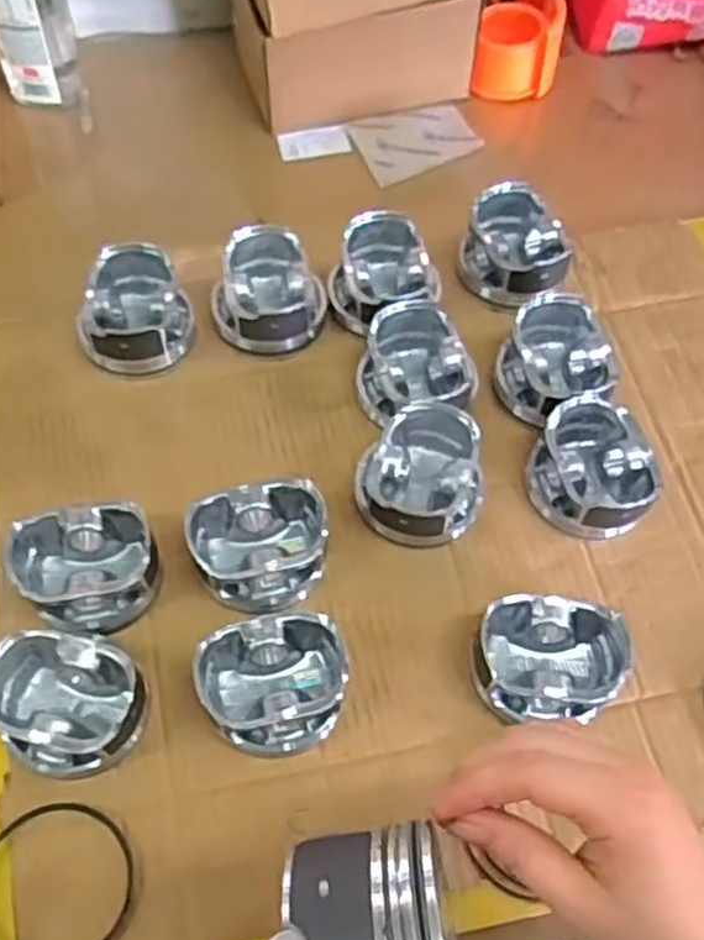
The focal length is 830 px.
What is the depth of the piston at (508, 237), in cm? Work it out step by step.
Opposite edges: (515, 180), (515, 309)
Actual span ≈ 9.9 cm
Span in the image = 309 - 180 = 129 px
Distance from the camera = focal length × actual span / span in the image = 830 × 9.9 / 129 = 63.7 cm
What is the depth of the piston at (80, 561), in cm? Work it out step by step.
Opposite edges: (2, 566), (160, 566)
Actual span ≈ 9.9 cm
Span in the image = 160 - 2 = 158 px
Distance from the camera = focal length × actual span / span in the image = 830 × 9.9 / 158 = 52.0 cm
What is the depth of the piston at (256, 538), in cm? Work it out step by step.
Opposite edges: (184, 536), (328, 536)
Actual span ≈ 9.2 cm
Span in the image = 328 - 184 = 144 px
Distance from the camera = focal length × actual span / span in the image = 830 × 9.2 / 144 = 53.0 cm
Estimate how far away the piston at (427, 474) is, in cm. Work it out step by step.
Opposite edges: (420, 402), (420, 547)
Actual span ≈ 9.6 cm
Span in the image = 547 - 402 = 145 px
Distance from the camera = focal length × actual span / span in the image = 830 × 9.6 / 145 = 55.0 cm
